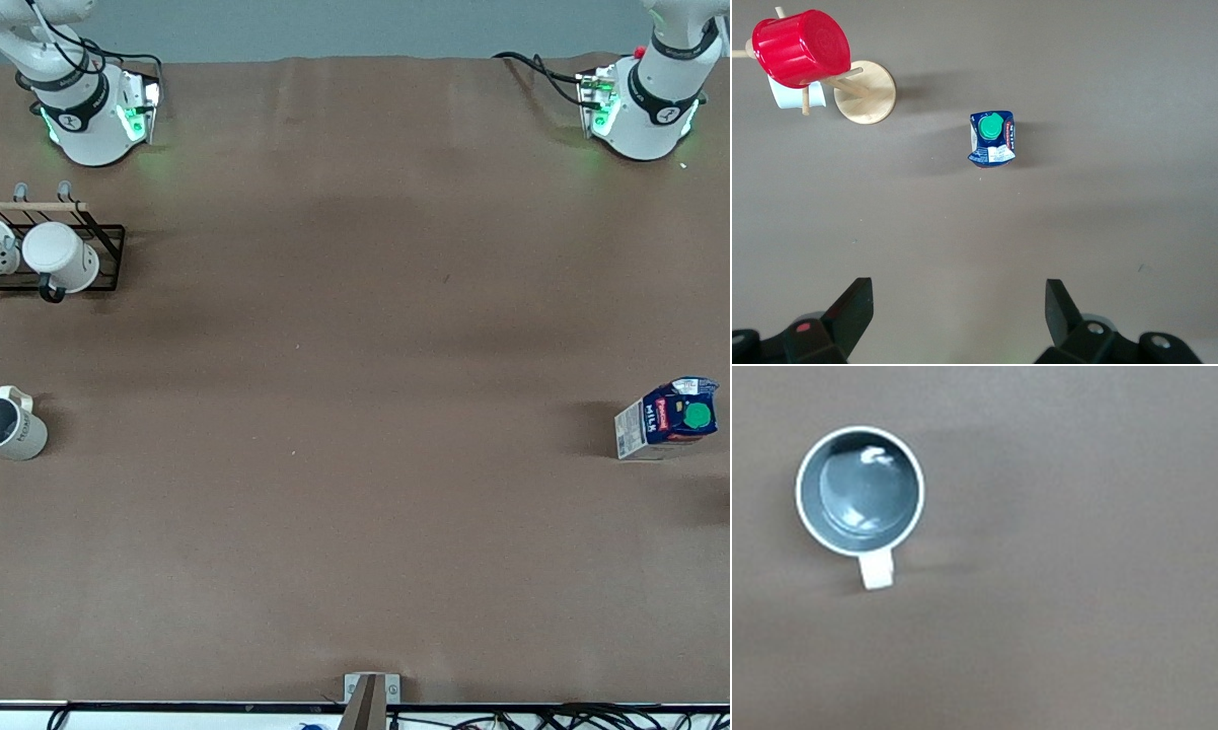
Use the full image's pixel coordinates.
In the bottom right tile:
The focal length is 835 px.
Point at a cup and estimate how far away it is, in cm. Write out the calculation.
Location: (864, 489)
Edges: (811, 448), (906, 534)
Span in the image = √((906 − 811)² + (534 − 448)²) = 128 px
Real span ≈ 8.7 cm
Distance = focal length × real span ÷ span in the image = 835 × 8.7 ÷ 128 = 56.8 cm
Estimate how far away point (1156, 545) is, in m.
0.618
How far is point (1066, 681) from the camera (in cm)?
63.5
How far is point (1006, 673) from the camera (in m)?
0.636
